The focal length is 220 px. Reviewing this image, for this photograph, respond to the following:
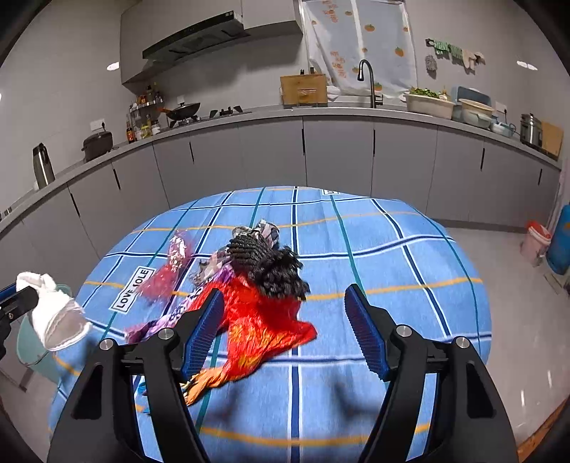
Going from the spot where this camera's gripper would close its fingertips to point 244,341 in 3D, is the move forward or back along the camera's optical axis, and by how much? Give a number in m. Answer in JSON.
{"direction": "forward", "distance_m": 0.043}

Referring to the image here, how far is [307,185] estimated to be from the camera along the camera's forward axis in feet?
4.66

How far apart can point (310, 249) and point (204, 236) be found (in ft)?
0.61

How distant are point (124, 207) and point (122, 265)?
1370 mm

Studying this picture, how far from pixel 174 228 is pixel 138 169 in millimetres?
1452

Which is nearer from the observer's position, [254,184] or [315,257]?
[315,257]

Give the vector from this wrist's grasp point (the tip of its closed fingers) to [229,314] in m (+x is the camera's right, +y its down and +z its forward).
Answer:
(-0.051, 0.040, 0.066)

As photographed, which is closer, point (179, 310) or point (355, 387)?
point (355, 387)

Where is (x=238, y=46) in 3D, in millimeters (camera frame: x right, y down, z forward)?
(-390, -1667, 1405)

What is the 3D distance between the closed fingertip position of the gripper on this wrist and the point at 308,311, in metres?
0.11

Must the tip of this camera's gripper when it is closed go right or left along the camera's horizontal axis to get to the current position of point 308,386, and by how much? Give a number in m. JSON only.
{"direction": "right", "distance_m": 0.021}

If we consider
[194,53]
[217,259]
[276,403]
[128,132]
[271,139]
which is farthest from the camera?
[128,132]

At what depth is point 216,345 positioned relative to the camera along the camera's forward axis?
195 millimetres

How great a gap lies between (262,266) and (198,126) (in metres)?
1.52

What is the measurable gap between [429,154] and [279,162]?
985 millimetres

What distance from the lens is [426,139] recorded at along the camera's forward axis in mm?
1038

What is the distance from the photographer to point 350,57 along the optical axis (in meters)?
1.33

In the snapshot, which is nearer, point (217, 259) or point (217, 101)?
point (217, 259)

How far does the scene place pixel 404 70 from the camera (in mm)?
1249

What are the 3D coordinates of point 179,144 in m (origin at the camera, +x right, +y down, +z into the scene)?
(-0.782, -0.686, 1.457)

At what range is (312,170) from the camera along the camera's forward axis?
4.450 ft

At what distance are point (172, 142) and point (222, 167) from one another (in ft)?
1.61

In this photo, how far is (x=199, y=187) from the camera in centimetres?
163.7

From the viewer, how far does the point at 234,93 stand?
166.4cm

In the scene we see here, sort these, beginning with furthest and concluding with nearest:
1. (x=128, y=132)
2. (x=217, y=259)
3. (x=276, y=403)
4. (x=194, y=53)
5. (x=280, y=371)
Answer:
(x=128, y=132) → (x=194, y=53) → (x=217, y=259) → (x=280, y=371) → (x=276, y=403)

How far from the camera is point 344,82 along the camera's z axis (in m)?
1.43

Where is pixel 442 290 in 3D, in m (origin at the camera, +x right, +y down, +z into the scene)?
(0.189, 0.067, 0.201)
